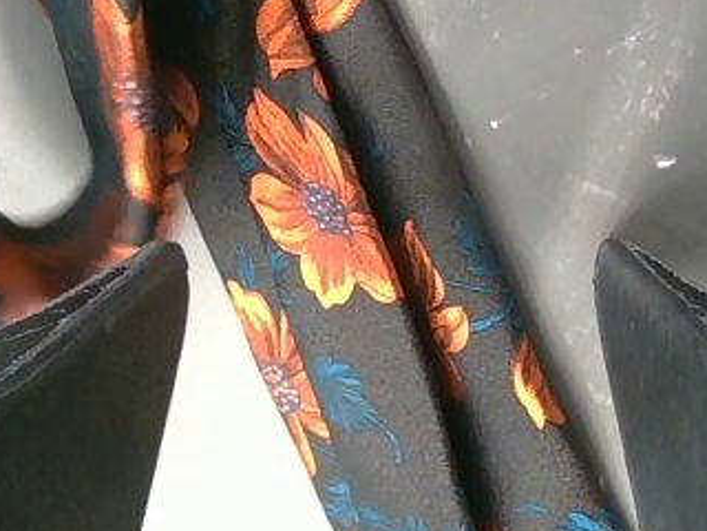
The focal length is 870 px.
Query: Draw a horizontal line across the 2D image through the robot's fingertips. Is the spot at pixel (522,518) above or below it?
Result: Below.
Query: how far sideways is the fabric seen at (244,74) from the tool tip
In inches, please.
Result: 1.1 in left.
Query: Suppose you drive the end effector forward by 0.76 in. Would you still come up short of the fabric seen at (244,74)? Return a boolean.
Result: True
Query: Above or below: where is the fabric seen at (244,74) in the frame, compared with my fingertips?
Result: Above.
